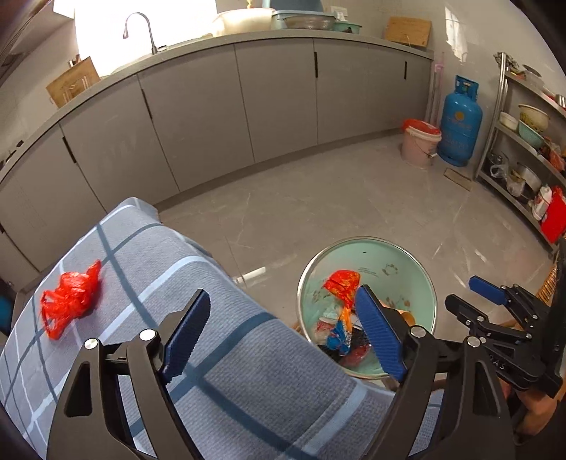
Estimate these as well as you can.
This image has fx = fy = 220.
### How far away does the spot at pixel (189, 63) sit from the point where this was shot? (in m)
Approximately 0.641 m.

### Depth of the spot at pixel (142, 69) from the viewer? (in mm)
Approximately 557 mm.

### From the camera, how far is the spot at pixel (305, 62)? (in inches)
Approximately 33.0 in.

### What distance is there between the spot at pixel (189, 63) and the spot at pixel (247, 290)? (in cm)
Approximately 94.0 cm.

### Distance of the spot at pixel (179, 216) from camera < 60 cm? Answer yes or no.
No.

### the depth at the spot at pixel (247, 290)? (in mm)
Approximately 743 mm.

